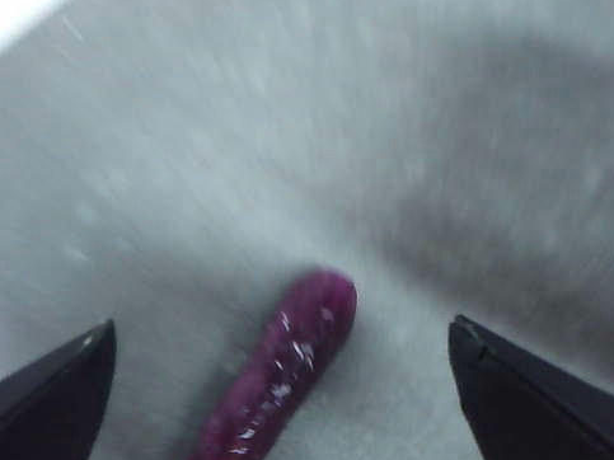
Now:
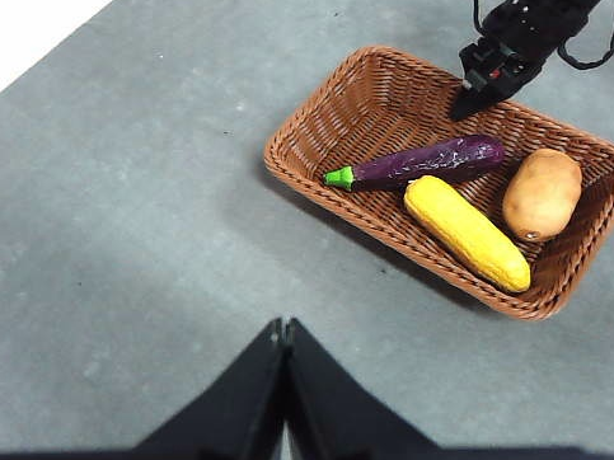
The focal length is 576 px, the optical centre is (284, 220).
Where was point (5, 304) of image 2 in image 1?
[93, 261]
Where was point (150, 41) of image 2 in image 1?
out of view
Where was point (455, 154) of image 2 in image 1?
out of view
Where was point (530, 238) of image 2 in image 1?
out of view
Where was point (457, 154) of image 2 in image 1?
out of view
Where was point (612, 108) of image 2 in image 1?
out of view
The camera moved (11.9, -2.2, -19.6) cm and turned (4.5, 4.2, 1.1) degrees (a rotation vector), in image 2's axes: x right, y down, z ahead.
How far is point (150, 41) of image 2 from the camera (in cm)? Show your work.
Match in image 1: out of view, so can't triangulate
Depth ≈ 76.0 cm
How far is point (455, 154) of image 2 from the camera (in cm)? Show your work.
Match in image 1: out of view, so can't triangulate
Depth ≈ 53.8 cm
